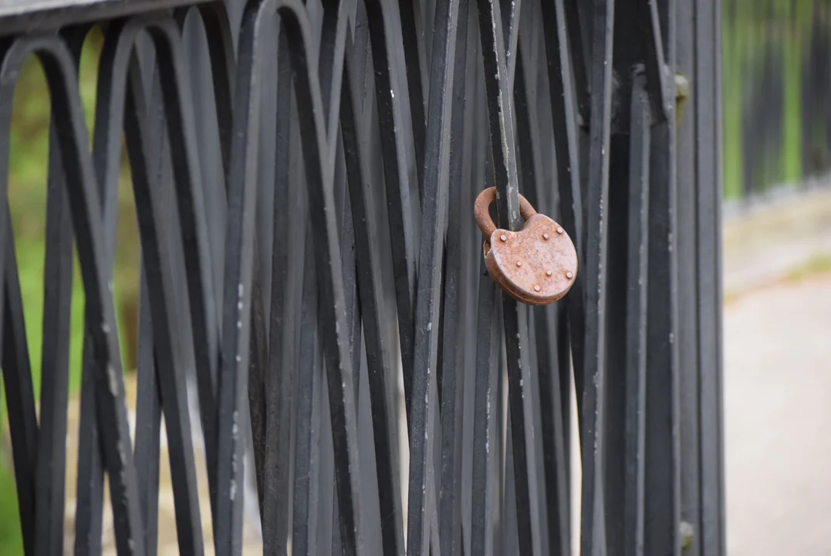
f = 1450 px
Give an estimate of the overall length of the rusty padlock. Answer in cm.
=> 9.0 cm.
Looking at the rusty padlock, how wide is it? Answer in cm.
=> 5.9 cm.
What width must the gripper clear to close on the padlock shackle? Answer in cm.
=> 4.2 cm.
